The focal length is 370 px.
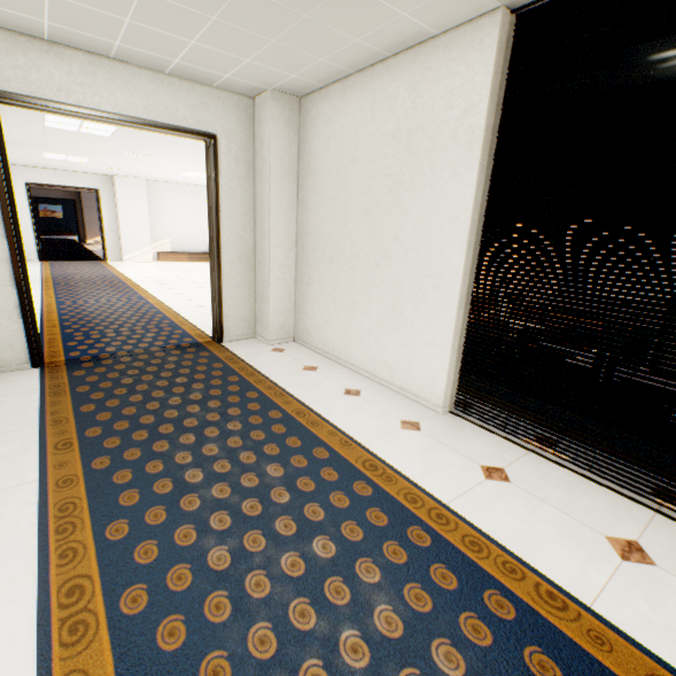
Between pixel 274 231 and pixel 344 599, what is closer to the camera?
pixel 344 599

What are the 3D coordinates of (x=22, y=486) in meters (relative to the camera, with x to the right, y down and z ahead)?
(-1.84, 0.86, 2.09)

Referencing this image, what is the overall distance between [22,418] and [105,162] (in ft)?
32.3

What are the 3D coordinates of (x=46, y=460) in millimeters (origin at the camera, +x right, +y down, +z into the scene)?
(-1875, 788, 2311)

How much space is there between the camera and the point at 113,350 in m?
4.34

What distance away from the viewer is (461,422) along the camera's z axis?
317 centimetres

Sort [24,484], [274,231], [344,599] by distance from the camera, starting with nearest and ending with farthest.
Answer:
[344,599] < [24,484] < [274,231]

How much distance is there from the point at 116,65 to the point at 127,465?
12.4 ft

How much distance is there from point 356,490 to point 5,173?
4141 mm

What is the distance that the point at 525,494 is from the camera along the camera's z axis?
2328mm

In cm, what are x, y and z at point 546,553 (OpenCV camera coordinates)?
(106, 110, 189)

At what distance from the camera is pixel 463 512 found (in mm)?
2135

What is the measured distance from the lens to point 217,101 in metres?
4.17

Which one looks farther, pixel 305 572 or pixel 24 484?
pixel 24 484

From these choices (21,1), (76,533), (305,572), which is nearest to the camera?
(305,572)

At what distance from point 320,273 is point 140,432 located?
8.65 ft

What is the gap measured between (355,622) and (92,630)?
101 cm

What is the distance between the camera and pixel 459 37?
2736 millimetres

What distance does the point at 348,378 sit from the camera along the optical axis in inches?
157

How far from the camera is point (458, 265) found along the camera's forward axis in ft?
9.78

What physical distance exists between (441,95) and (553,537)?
3.13 m

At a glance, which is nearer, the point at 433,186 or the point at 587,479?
the point at 587,479

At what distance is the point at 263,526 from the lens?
192 cm
